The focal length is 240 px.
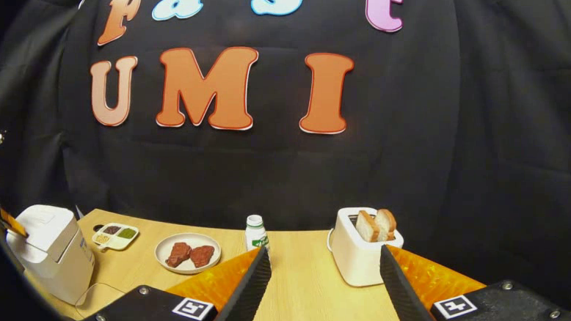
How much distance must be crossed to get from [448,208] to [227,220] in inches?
35.30

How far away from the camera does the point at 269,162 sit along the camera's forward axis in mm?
821

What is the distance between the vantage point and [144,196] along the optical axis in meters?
0.884

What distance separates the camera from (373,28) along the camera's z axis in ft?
2.273

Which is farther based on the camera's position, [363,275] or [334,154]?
[334,154]

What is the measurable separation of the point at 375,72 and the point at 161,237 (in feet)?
3.298

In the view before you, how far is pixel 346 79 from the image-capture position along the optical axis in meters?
0.742

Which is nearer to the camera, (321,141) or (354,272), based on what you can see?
(354,272)

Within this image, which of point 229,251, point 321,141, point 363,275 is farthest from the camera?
point 321,141

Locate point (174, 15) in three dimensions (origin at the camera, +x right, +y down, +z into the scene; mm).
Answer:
(-468, -614, 674)

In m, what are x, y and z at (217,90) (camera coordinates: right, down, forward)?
(-0.241, -0.266, 0.755)

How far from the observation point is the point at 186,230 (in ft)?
2.545

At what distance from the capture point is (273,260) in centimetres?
62.8

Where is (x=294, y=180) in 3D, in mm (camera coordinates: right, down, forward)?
(31, 82, 835)

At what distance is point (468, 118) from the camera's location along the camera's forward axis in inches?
27.98

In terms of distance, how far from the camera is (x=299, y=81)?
2.451ft

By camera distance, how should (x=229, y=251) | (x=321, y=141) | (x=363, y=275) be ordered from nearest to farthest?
(x=363, y=275)
(x=229, y=251)
(x=321, y=141)

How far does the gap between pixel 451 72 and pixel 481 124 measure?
28.4 centimetres

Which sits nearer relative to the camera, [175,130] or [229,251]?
[229,251]

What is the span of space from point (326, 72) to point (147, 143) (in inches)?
29.10

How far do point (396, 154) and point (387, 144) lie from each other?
2.42 inches

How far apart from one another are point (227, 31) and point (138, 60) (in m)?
0.393

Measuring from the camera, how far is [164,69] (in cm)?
74.0
